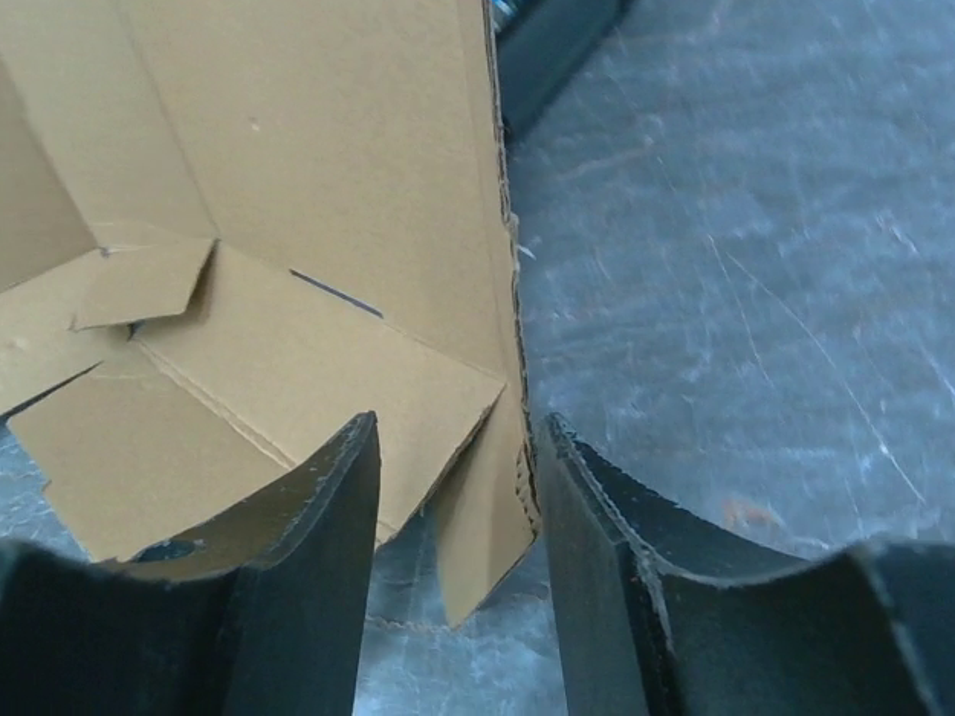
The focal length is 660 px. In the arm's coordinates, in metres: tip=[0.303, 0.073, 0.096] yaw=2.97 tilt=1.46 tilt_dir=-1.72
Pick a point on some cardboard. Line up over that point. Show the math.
Cardboard: pixel (194, 159)
Going straight down, the gripper lands at: (498, 530)
Error right in the picture: about -0.117 m
Error up in the picture: about 0.148 m
Picture right, in the arm's axes = (cos(yaw), sin(yaw)) = (cos(2.97), sin(2.97)) = (-0.985, 0.171)
Picture up, in the arm's axes = (-sin(yaw), cos(yaw)) = (-0.171, -0.985)
Move = error right * picture right + error up * picture up = -0.117 * (-0.985, 0.171) + 0.148 * (-0.171, -0.985) = (0.090, -0.166) m
Goal = tip + move = (0.303, 0.073) + (0.090, -0.166) = (0.393, -0.093) m
Distance to move = sqrt(0.090^2 + (-0.166)^2) = 0.189 m
Lined up before the move (within 0.02 m)? 0.189 >= 0.02, so no
